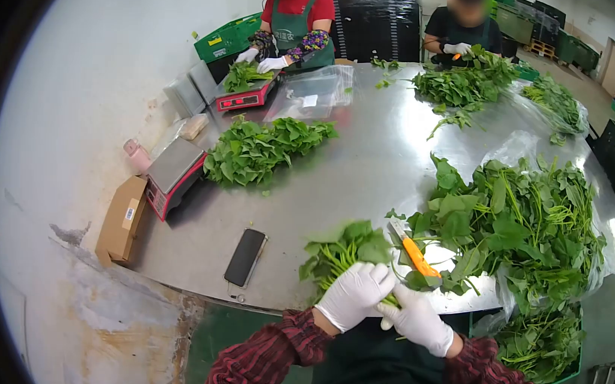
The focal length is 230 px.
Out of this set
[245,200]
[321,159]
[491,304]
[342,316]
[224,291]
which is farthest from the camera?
[321,159]

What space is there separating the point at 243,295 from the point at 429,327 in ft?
1.521

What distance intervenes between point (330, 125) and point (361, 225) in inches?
20.80

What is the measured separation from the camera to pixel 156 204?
80.8 centimetres

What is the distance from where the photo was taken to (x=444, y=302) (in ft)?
1.353

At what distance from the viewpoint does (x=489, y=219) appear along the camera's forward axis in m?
0.426

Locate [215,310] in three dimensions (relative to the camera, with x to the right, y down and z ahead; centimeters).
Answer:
(-66.9, 79.5, 135.9)

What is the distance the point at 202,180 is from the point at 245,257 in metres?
0.414

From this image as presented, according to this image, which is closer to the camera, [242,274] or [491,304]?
[491,304]

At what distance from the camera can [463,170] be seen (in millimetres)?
605

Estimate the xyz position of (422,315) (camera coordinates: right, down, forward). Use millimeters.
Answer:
(149, 165, 248)

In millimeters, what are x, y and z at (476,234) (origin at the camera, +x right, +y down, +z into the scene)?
(422, 104, 464)

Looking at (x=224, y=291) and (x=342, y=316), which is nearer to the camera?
(x=342, y=316)

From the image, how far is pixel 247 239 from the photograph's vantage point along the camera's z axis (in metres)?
0.629

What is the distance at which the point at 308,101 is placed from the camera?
39.52 inches

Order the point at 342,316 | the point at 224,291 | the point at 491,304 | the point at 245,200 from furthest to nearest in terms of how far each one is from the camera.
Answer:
the point at 245,200
the point at 224,291
the point at 491,304
the point at 342,316

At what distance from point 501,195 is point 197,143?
1.304 m

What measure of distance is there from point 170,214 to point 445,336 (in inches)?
38.42

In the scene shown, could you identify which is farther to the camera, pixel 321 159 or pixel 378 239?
pixel 321 159

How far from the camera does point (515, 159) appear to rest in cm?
54.7

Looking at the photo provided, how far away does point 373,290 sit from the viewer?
0.284m

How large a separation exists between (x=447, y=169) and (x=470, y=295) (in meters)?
0.325

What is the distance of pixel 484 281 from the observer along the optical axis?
0.402 meters
